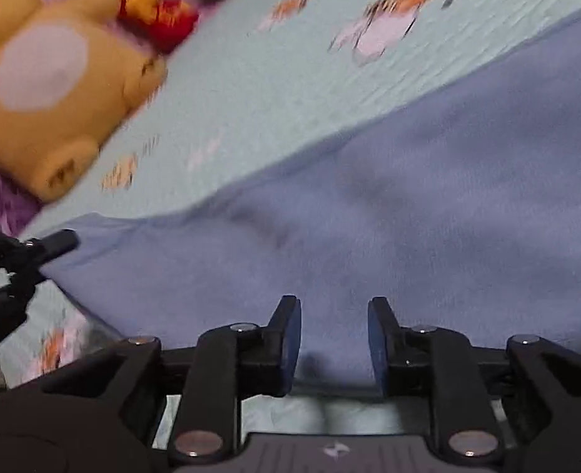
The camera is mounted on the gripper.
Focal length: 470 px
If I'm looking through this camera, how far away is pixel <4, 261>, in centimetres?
approximately 29.7 centimetres
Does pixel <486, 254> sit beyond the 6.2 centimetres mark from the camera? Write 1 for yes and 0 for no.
1
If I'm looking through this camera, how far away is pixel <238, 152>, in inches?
approximately 16.5 inches
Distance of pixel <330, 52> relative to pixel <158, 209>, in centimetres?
approximately 23.3 centimetres
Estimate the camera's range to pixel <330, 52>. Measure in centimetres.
approximately 43.1 centimetres
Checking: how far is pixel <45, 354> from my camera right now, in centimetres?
approximately 43.9 centimetres
